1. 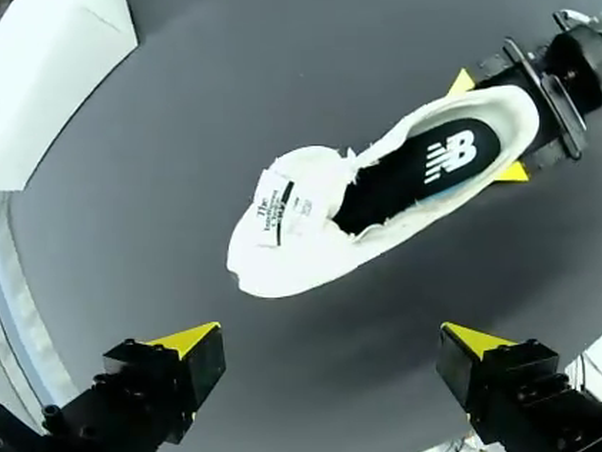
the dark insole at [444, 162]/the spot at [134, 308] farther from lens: The spot at [134, 308].
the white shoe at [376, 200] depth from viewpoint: 255 millimetres.
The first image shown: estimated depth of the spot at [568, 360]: 255 millimetres.
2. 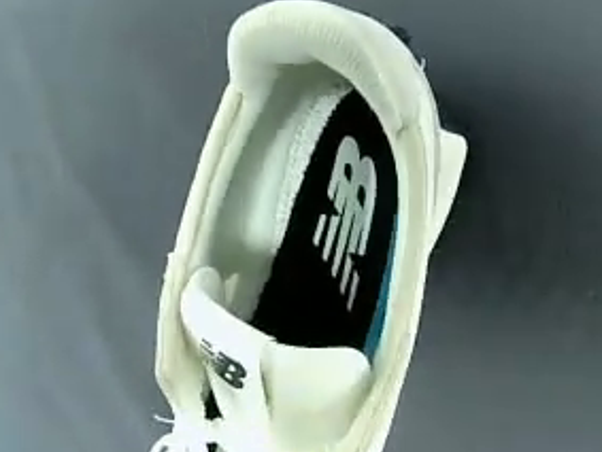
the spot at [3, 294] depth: 272 millimetres.
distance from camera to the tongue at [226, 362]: 113 millimetres.
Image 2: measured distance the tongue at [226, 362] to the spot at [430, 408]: 133 millimetres.
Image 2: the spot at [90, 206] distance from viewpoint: 249 millimetres.
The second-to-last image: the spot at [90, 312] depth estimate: 380 millimetres.
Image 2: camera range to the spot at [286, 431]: 112 millimetres.
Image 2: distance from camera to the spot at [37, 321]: 262 millimetres.
